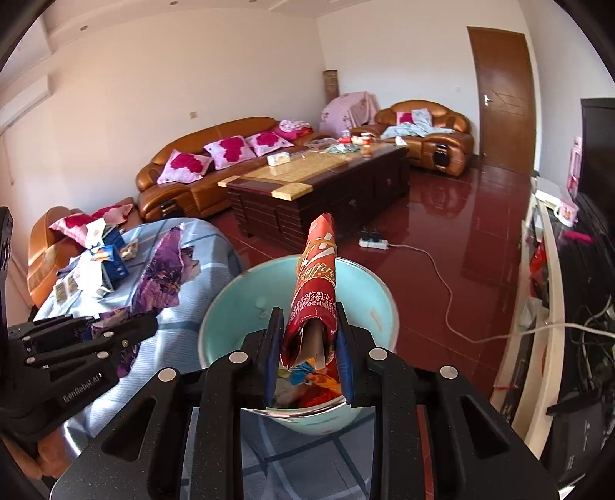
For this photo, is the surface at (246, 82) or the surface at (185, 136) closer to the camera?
The surface at (185, 136)
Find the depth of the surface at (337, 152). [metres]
1.60 m
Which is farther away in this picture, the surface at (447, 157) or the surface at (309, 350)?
The surface at (447, 157)
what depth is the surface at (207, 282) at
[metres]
0.29 m
